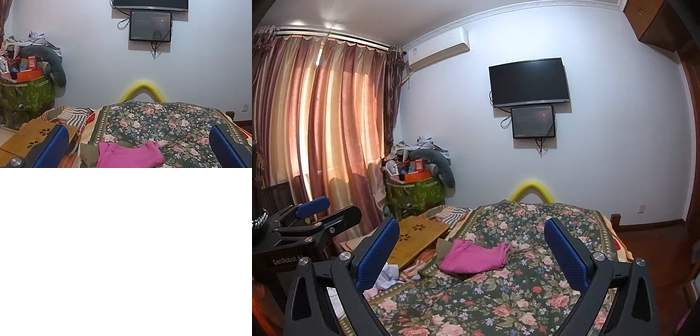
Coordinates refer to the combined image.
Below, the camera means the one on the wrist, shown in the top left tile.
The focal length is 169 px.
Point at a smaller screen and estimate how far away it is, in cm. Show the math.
Location: (150, 26)
Edge pixels: (130, 25), (171, 27)
Size in pixels = √((171 − 130)² + (27 − 25)²) = 41 px
Physical size ≈ 39.0 cm
Depth = focal length × physical size / size in pixels = 169 × 39.0 / 41 = 160.8 cm
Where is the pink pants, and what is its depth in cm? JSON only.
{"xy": [127, 159], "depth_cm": 57.7}
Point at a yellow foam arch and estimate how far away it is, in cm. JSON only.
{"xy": [142, 89], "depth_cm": 173.7}
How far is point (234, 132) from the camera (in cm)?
71.1
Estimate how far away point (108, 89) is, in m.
1.769
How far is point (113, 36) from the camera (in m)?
1.651
